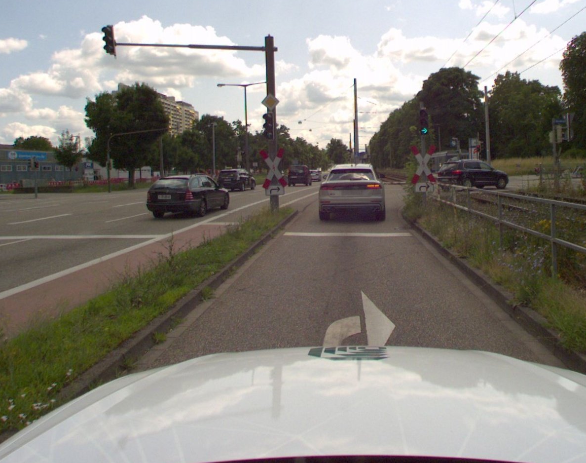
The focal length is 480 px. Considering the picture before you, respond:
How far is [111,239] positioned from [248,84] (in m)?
38.7

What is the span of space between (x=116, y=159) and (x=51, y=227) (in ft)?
138

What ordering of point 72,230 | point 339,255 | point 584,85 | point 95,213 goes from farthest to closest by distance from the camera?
1. point 584,85
2. point 95,213
3. point 72,230
4. point 339,255

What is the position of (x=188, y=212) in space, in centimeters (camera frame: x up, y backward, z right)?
(65, -1581, -330)

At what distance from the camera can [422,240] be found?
10.2 metres

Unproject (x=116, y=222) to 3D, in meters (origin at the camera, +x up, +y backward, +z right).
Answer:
(0.36, -15.65, -5.45)

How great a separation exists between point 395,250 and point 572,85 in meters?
63.7

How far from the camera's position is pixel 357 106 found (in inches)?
1924

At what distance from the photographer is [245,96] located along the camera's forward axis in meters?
47.8

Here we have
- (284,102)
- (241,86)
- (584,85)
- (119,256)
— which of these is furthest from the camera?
(584,85)

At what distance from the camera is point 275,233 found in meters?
11.6

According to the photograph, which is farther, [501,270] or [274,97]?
[274,97]

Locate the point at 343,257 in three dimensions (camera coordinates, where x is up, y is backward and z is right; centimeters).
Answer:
(-44, -848, 89)

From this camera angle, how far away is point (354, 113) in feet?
160

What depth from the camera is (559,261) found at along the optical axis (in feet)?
19.3

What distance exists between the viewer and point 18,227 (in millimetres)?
14999

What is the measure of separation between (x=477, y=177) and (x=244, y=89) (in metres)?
29.9

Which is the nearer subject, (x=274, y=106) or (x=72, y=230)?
(x=72, y=230)

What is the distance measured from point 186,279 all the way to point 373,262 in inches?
125

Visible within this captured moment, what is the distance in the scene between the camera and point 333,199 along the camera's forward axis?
13.4 m

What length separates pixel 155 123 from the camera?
177 feet

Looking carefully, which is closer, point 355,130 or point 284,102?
point 284,102

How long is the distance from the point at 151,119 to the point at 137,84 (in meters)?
4.08
